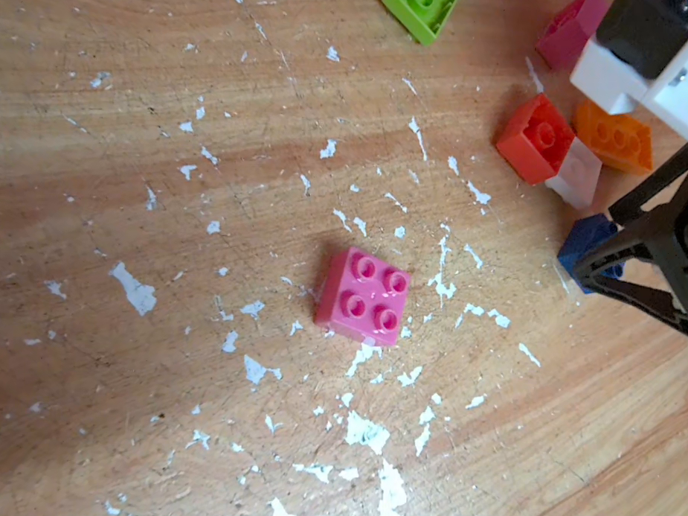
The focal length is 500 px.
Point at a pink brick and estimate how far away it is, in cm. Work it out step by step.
Pixel: (367, 289)
Edge pixels: (352, 337), (377, 259)
Span in pixels = sqrt((377 - 352)**2 + (337 - 259)**2) = 82 px
Real span ~ 3.2 cm
Distance = focal length * real span / span in pixels = 500 * 3.2 / 82 = 19.5 cm
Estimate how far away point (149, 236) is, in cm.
19.0
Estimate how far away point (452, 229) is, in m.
0.26
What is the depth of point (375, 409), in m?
0.23
